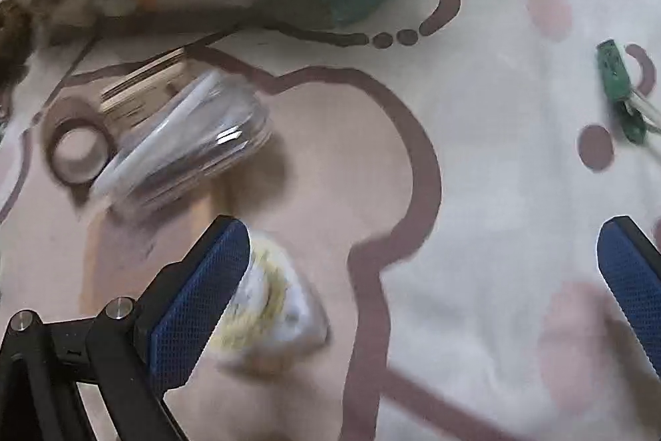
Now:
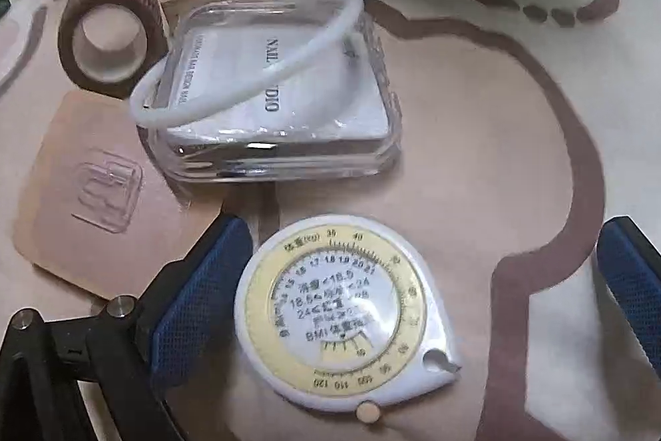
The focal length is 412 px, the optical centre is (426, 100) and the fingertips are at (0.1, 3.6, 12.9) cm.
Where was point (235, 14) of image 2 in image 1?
[153, 112]
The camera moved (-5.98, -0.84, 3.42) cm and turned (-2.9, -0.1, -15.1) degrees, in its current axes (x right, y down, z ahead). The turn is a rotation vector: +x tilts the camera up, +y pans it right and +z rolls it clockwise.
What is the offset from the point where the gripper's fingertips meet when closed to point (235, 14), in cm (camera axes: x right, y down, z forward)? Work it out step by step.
In image 1: (153, 112)
Lens distortion: too large to triangulate
Depth ≈ 13.7 cm
Right of the camera ≈ -7.0 cm
Down from the camera ≈ -3.1 cm
Offset = (right, down, depth) − fingertips = (-7.0, -3.1, 13.7) − (0.1, 3.6, 12.9) = (-7.1, -6.7, 0.8) cm
Between the fingers? no
